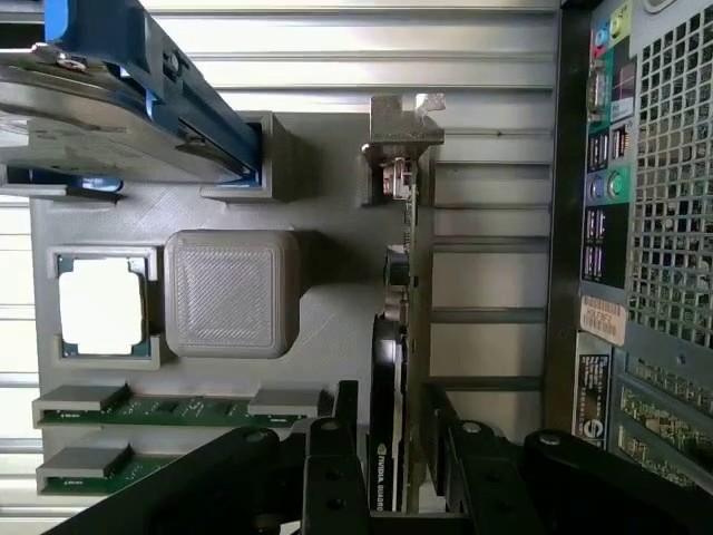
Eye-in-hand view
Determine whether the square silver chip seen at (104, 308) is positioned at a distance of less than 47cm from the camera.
yes
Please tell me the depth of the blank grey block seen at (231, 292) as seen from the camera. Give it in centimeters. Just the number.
9.5
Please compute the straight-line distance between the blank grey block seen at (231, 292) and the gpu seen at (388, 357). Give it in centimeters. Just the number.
8.4
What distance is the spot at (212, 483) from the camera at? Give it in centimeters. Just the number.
8.5
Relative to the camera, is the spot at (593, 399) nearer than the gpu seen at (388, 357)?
no
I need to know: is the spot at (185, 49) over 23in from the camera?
no
